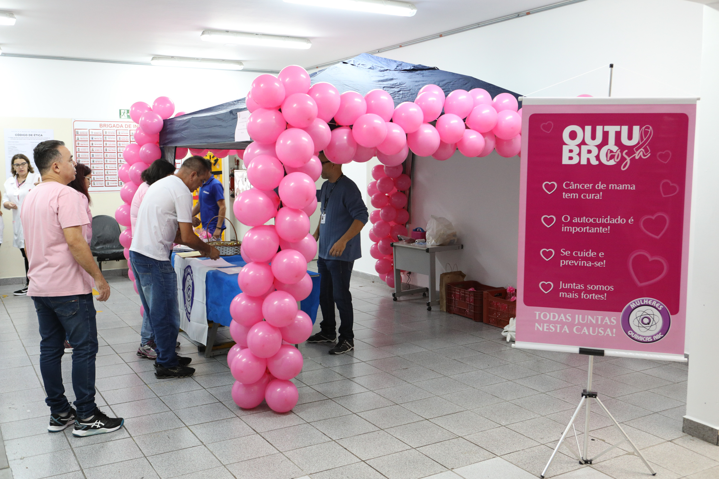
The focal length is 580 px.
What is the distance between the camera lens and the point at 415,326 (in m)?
5.95

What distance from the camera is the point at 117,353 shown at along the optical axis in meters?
5.00

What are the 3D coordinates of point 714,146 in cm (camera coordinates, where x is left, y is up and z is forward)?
(-198, 52, 325)

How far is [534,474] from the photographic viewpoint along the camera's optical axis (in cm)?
299

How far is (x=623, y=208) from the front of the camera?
9.27ft

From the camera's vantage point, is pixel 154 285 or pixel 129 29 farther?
pixel 129 29

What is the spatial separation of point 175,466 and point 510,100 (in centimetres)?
348

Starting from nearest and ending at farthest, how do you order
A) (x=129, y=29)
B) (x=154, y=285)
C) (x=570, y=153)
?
(x=570, y=153), (x=154, y=285), (x=129, y=29)

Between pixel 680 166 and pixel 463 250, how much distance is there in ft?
13.4

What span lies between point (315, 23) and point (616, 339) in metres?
5.01

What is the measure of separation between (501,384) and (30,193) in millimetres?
3351

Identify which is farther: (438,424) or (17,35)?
(17,35)

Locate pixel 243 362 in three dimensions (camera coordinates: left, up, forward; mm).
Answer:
(738, -779, 3695)

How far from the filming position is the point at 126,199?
5852 mm

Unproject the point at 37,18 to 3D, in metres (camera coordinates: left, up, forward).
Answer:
(3.41, 2.35, 6.16)

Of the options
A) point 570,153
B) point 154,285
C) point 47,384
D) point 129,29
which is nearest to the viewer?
point 570,153

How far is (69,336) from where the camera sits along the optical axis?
3316mm

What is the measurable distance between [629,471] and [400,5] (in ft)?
14.8

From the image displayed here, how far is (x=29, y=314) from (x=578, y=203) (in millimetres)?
5935

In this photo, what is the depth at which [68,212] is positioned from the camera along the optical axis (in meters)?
3.21

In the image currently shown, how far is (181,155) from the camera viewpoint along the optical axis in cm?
685

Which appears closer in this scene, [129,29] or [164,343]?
[164,343]

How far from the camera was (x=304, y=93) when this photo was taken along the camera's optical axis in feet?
11.8
